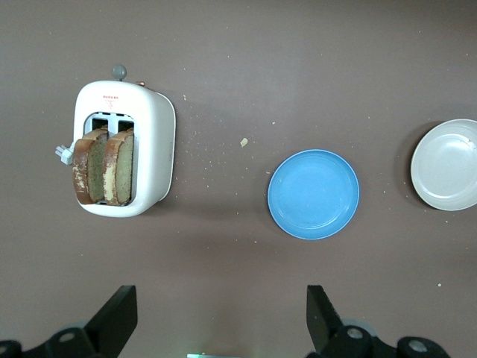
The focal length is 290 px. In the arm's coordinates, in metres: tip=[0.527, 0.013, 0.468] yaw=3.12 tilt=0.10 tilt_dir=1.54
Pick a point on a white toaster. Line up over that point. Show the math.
White toaster: pixel (160, 149)
Where the gripper would land: (236, 170)
Offset right in the image ~ -0.130 m
Offset up in the image ~ 0.056 m
Image right, in the arm's axes = (cos(yaw), sin(yaw)) = (cos(3.12), sin(3.12)) = (-1.000, 0.022)
Image up, in the arm's axes = (-sin(yaw), cos(yaw)) = (-0.022, -1.000)
Move = offset right * image right + offset up * image up = -0.130 * (-1.000, 0.022) + 0.056 * (-0.022, -1.000) = (0.129, -0.059) m
Goal = tip + move = (0.527, 0.013) + (0.129, -0.059) = (0.656, -0.046) m
Length of the move = sqrt(0.129**2 + (-0.059)**2) = 0.142 m
Lined up to begin with (within 0.02 m)? 0.142 >= 0.02, so no
